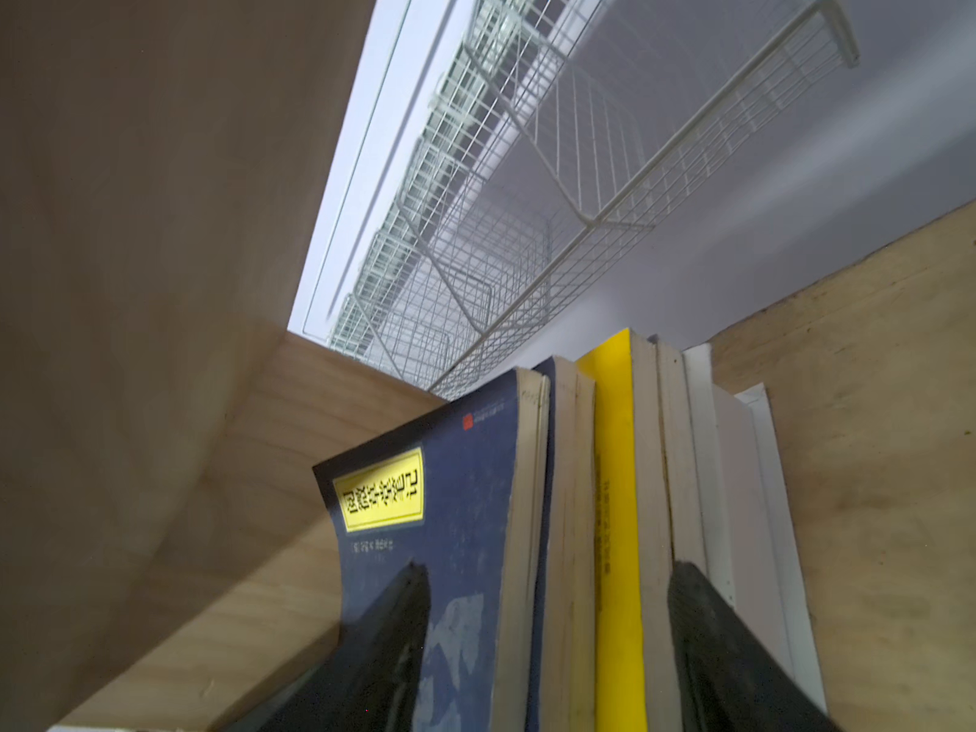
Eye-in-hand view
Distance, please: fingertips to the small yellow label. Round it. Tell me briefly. Approximately 14 centimetres.
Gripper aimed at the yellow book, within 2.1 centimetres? no
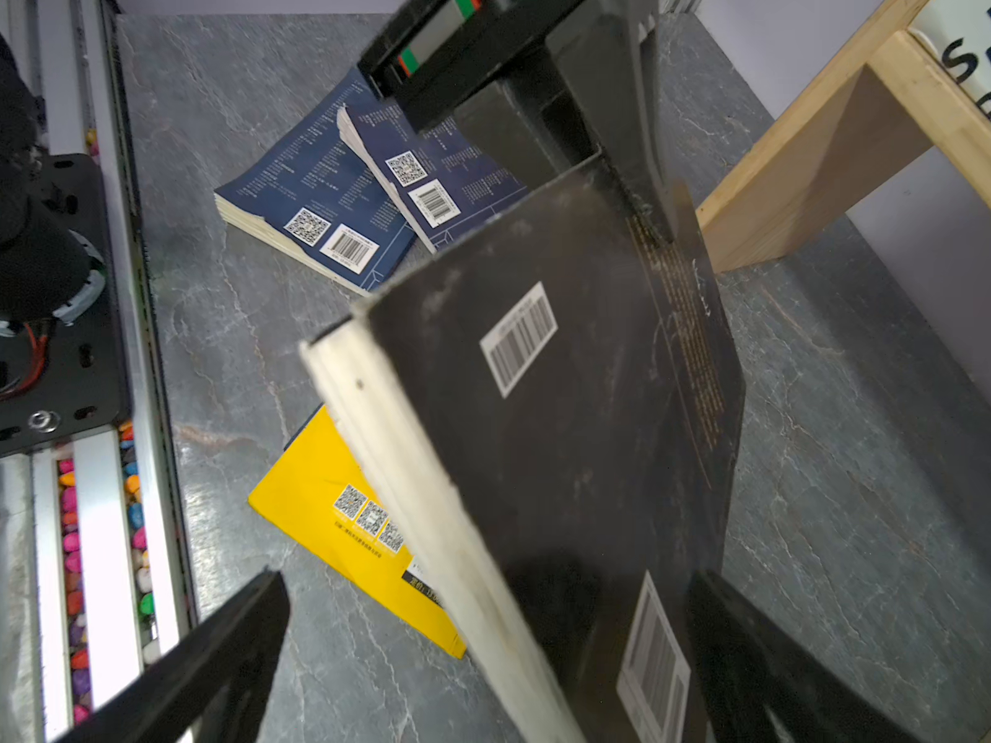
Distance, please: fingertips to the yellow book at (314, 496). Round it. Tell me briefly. Approximately 17 centimetres.
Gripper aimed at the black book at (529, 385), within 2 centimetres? no
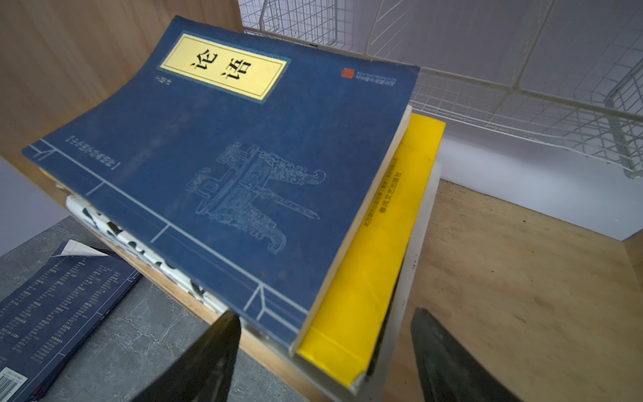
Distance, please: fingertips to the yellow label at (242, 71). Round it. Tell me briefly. Approximately 14 centimetres.
